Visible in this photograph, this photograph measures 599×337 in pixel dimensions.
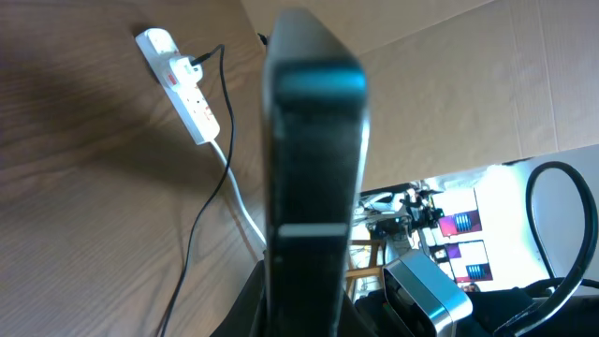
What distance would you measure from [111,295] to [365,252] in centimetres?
218.0

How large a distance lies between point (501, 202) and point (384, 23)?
288.0cm

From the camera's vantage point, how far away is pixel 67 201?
354 millimetres

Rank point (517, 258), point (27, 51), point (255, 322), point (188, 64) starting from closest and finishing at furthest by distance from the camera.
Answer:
point (255, 322) < point (27, 51) < point (188, 64) < point (517, 258)

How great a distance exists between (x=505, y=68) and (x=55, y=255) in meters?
0.915

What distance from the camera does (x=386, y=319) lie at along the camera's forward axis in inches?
8.06

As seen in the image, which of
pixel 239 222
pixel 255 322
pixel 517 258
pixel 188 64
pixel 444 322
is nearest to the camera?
pixel 255 322

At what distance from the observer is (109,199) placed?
39.8cm

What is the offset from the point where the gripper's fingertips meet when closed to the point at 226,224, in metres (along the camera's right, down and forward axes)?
(-0.144, 0.073, 0.493)

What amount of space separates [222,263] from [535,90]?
80.3 cm

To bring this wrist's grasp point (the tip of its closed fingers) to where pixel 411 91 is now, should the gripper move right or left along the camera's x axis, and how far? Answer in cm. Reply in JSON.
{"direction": "right", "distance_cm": 29.6}

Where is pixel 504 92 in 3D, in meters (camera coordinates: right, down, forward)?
(0.497, -0.188, 0.740)

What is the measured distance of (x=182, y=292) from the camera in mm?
464

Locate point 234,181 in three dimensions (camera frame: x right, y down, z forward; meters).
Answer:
(-0.137, 0.025, 0.621)

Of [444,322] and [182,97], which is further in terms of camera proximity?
[182,97]

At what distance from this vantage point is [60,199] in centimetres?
34.8

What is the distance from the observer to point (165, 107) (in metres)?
0.517

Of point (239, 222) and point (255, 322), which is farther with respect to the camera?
point (239, 222)

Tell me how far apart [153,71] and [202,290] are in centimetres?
37.6

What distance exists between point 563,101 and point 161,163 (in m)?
0.878

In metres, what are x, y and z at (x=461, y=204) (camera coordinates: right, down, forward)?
(1.396, 0.311, 2.640)

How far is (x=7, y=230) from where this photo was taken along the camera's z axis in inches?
11.85

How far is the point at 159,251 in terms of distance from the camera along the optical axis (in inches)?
17.54

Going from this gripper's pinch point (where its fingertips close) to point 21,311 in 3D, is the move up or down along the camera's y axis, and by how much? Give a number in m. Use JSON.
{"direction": "down", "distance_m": 0.107}

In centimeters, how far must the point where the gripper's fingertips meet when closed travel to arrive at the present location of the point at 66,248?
36.8

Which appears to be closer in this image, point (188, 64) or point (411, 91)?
point (188, 64)

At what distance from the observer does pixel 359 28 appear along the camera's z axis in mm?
790
